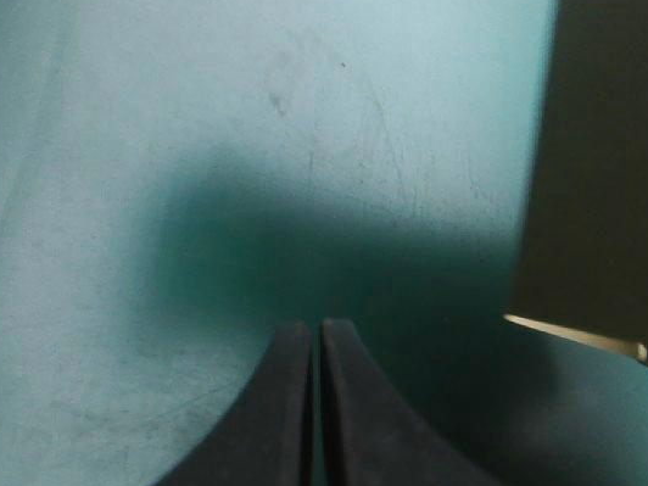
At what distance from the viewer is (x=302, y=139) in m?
0.37

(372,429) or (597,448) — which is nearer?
(372,429)

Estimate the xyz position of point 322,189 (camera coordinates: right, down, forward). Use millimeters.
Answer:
(-1, -34, 375)

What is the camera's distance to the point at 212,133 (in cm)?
33.0

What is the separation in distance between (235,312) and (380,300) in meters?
0.11

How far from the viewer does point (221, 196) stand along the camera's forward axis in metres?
0.33

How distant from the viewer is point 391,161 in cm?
42.0

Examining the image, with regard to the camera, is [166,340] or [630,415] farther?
[630,415]

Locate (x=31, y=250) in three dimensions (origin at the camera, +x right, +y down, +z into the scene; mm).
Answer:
(-128, 3, 263)

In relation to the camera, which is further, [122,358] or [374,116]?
[374,116]

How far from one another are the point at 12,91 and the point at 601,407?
50.2 cm

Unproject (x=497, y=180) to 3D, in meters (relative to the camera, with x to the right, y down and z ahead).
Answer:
(0.142, -0.051, 0.495)

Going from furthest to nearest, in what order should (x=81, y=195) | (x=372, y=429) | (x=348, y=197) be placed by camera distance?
(x=348, y=197) > (x=81, y=195) > (x=372, y=429)

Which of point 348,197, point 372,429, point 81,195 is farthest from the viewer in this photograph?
point 348,197

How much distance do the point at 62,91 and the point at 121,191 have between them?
0.178 ft

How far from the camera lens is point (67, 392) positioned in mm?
264

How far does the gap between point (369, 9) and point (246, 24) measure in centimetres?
11.5

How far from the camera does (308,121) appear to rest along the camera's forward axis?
1.235 feet

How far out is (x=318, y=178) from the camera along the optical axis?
0.37m

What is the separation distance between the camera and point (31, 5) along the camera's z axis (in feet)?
0.92

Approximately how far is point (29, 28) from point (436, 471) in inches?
11.23

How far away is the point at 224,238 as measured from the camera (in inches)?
12.80

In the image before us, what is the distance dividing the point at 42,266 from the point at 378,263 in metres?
0.21
